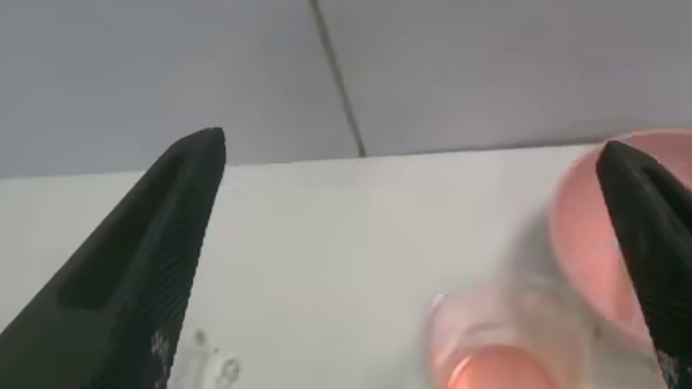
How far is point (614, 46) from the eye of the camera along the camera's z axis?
352mm

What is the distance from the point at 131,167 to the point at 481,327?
36.5 centimetres

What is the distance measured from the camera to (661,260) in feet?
0.30

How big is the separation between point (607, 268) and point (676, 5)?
0.577 ft

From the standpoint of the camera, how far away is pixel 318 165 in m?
0.48

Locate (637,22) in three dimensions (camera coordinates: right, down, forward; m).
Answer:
(0.191, -0.113, 0.335)

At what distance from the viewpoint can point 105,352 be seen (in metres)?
0.08

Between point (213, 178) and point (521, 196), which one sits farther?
point (521, 196)

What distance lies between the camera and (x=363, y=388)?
0.36m

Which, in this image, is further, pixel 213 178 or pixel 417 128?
pixel 417 128

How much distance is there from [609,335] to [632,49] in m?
0.19

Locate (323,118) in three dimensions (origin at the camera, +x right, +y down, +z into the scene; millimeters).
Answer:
(-19, -63, 441)

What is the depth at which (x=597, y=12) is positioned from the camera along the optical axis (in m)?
0.33

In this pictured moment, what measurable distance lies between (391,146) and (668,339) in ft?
1.23

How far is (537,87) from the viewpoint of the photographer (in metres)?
0.39

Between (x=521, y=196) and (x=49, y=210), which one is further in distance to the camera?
(x=49, y=210)

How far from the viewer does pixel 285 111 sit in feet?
1.44
